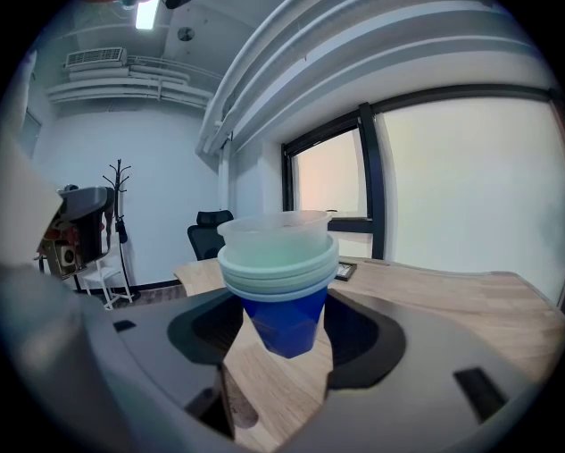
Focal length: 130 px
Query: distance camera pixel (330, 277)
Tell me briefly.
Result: Close to 0.07 meters.
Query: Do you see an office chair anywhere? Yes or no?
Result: yes
